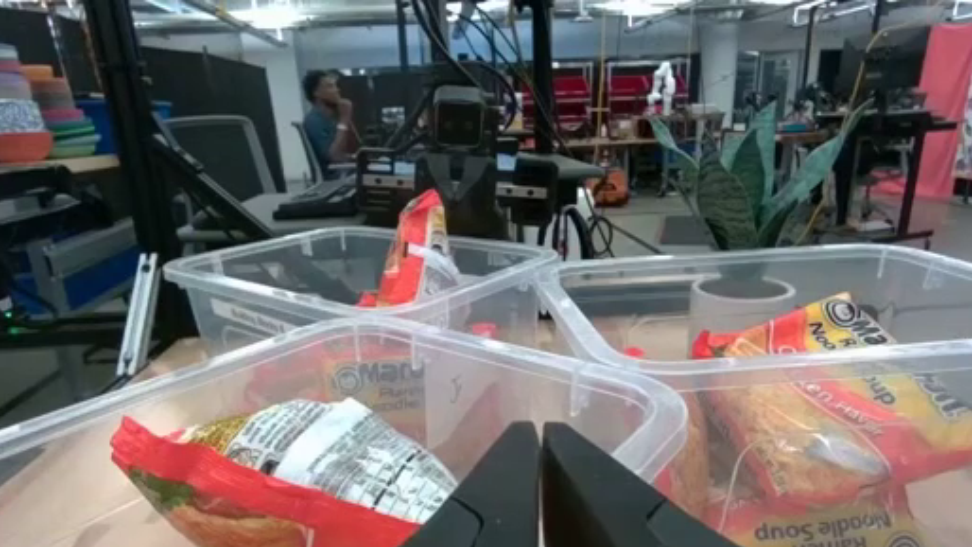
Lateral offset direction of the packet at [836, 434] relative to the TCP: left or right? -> right
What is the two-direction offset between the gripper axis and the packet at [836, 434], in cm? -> right: 14.7, down: 7.5
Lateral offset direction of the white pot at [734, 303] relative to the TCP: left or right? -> right
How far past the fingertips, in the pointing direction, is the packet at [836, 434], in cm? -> 14.1
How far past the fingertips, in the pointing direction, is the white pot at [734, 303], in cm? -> 31.9
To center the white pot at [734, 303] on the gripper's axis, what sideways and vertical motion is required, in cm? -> right: 17.0, down: 6.8
